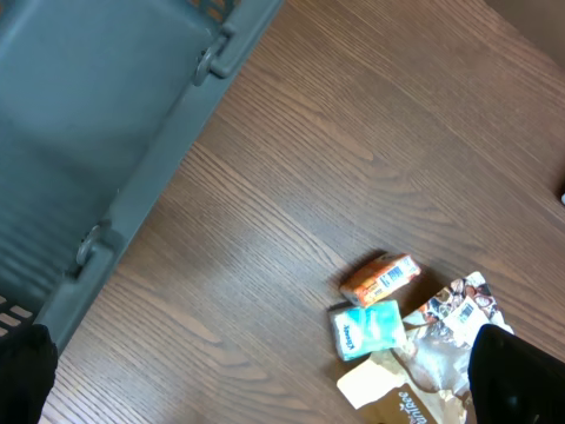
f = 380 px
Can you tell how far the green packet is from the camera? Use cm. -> 42.5
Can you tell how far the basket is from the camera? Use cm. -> 40.7
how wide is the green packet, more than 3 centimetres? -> Yes
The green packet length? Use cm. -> 7.6
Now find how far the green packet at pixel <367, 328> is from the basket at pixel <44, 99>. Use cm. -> 43.2
